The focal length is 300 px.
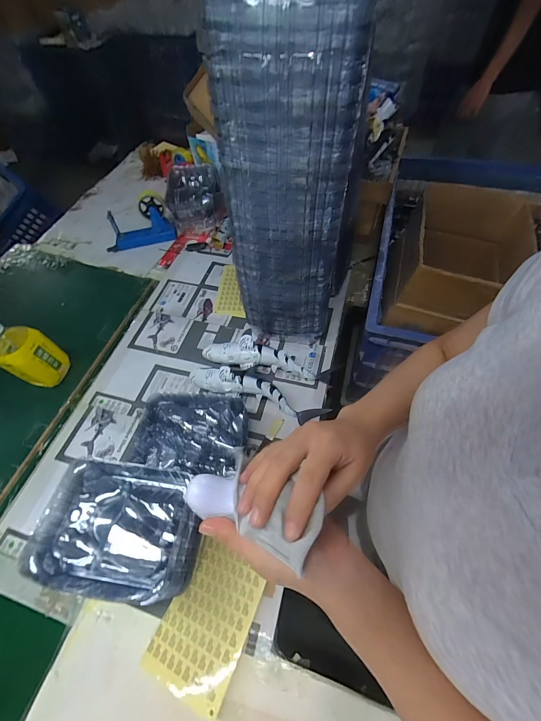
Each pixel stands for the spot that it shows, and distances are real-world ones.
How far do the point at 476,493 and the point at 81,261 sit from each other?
3.924 ft

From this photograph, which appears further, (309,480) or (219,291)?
(219,291)

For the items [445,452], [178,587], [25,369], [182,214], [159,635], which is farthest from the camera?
[182,214]

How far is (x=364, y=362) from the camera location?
0.834m

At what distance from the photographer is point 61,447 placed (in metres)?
0.672

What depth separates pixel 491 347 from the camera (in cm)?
23.7

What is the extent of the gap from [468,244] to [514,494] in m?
0.761

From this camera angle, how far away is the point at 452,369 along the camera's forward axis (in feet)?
0.863

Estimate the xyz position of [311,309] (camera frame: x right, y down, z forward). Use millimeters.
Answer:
(92, -114, 670)

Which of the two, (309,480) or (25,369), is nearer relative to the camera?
(309,480)

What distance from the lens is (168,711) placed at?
0.448m

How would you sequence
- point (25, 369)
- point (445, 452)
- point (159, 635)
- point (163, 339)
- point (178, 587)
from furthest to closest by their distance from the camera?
point (163, 339) → point (25, 369) → point (159, 635) → point (178, 587) → point (445, 452)

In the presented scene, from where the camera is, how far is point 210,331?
84.3 centimetres

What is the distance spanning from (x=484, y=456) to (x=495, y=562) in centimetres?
6.2

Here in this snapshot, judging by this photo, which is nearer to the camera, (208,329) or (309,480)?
(309,480)

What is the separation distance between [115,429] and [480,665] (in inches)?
27.89

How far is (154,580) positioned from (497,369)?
1.548 ft

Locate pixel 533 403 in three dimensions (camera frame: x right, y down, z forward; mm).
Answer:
(164, 27, 188)

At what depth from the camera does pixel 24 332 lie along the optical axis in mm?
687

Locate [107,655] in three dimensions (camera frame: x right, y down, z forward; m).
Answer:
(-0.260, 0.469, 0.481)

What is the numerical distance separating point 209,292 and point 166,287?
140mm

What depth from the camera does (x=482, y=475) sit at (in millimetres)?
196

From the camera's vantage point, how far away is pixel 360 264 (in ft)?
3.116
